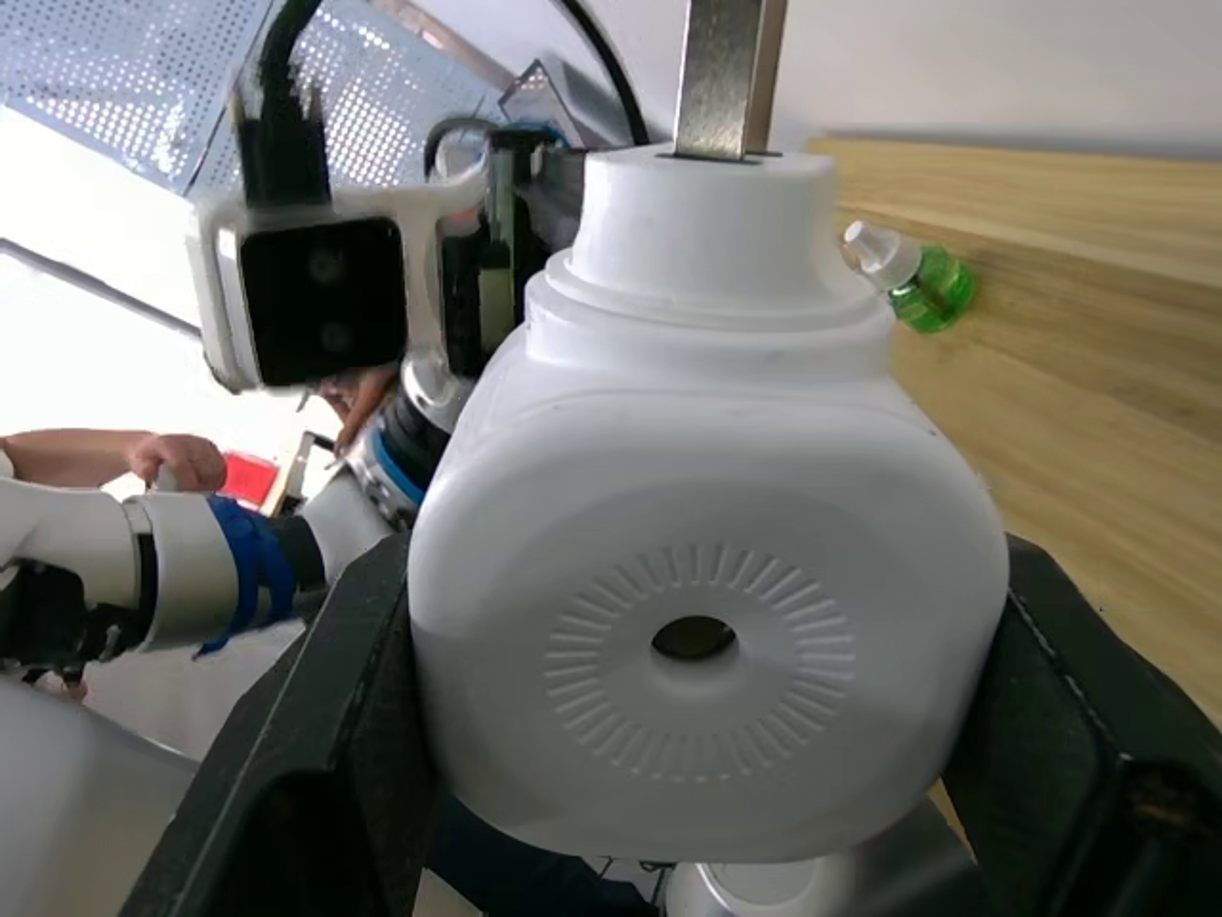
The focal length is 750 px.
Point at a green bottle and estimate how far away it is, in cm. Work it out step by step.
Location: (927, 285)
Opposite edges: (862, 222), (958, 318)
Size in pixels = √((958 − 862)² + (318 − 222)²) = 136 px
Actual size ≈ 7.8 cm
Depth = focal length × actual size / size in pixels = 750 × 7.8 / 136 = 43.0 cm
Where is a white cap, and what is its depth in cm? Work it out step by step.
Location: (888, 258)
Opposite edges: (853, 223), (910, 279)
Size in pixels = √((910 − 853)² + (279 − 223)²) = 80 px
Actual size ≈ 4.6 cm
Depth = focal length × actual size / size in pixels = 750 × 4.6 / 80 = 43.1 cm
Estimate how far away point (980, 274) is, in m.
0.420
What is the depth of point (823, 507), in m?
0.066
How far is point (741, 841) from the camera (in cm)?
8.3
